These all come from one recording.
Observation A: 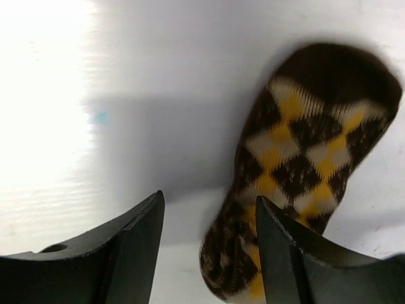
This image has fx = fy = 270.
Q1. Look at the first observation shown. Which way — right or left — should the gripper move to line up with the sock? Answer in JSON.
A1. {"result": "right"}

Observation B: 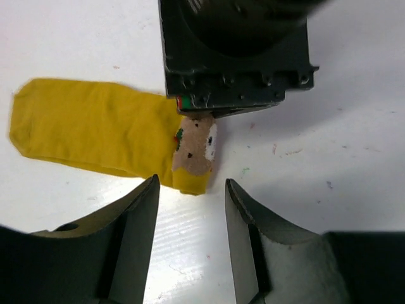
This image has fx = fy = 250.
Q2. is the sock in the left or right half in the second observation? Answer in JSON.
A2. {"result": "left"}

